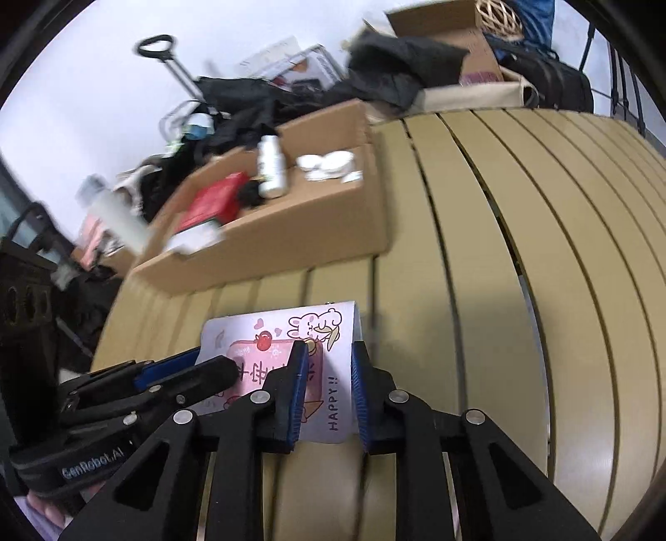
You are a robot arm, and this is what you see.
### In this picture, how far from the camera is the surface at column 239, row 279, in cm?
About 25.6 cm from the camera.

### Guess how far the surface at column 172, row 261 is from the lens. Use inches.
Roughly 9.3 in.

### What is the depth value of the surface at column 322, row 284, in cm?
Somewhere near 21.4 cm.

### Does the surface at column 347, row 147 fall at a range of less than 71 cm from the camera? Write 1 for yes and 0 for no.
1

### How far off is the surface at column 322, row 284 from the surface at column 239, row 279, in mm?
The distance is about 97 mm.

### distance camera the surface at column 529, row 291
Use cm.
Depth: 13.9 cm.

